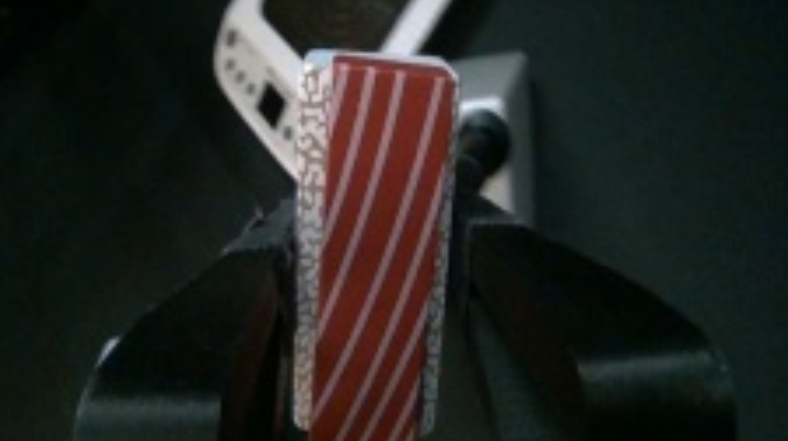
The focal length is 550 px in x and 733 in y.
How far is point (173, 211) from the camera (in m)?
0.47
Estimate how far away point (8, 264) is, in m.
0.55
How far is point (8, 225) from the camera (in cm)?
56.3
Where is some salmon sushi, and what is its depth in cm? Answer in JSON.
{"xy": [379, 260], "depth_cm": 11.6}
